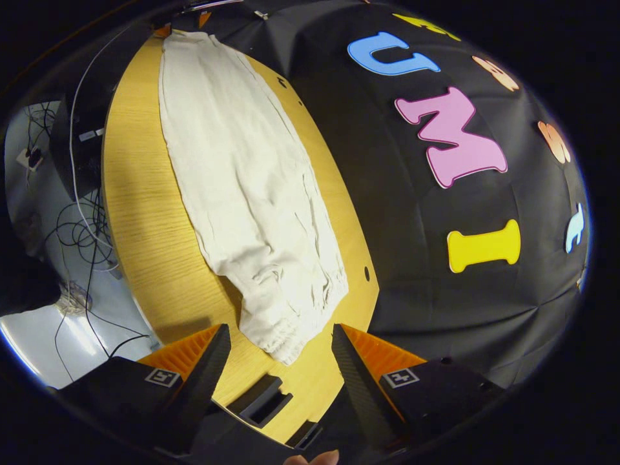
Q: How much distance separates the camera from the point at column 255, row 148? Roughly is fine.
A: 27 cm
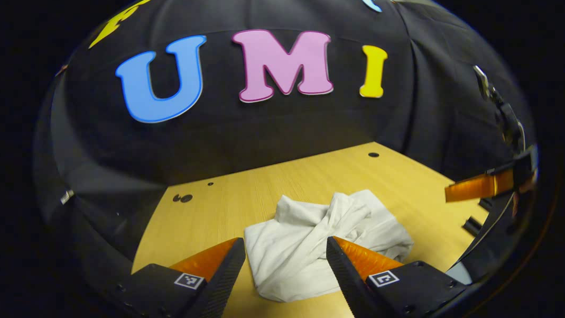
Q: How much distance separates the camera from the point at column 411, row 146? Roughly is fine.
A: 75 cm
